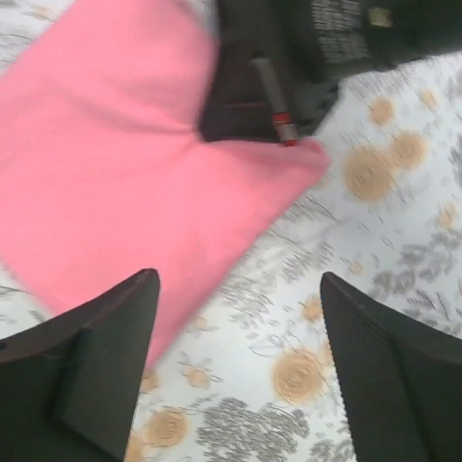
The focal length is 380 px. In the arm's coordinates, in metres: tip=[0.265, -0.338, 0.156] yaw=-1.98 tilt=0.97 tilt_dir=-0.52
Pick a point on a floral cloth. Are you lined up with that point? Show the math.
Floral cloth: at (430, 212)
Spot straight below the gripper: (209, 273)
Offset right in the image ≈ 0.186 m
Offset up in the image ≈ 0.052 m
Image right, in the arm's axes = (cos(yaw), sin(yaw)) = (cos(-1.98), sin(-1.98)) = (-0.398, -0.917)
Image up, in the arm's axes = (-sin(yaw), cos(yaw)) = (0.917, -0.398)
Move = offset right * image right + offset up * image up = 0.186 * (-0.398, -0.917) + 0.052 * (0.917, -0.398) = (-0.026, -0.191) m
Goal = tip + move = (0.265, -0.338) + (-0.026, -0.191) = (0.239, -0.529) m
Length of the move = sqrt((-0.026)^2 + (-0.191)^2) = 0.193 m
Lined up (within 0.02 m)? 0.193 >= 0.02, so no
